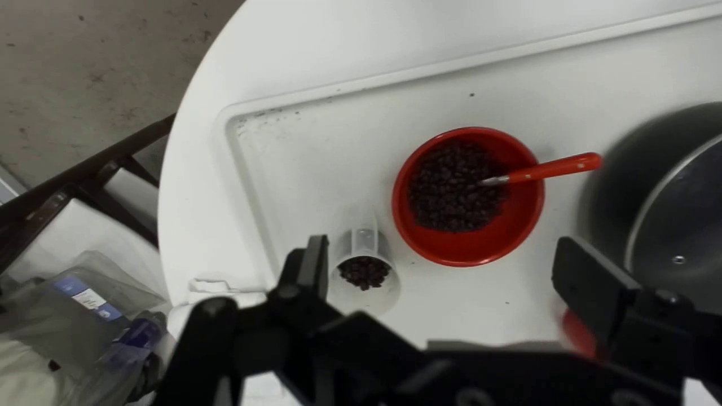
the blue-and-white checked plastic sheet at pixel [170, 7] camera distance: No blue-and-white checked plastic sheet in view.
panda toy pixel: Not in view.
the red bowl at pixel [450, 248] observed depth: 493 mm.
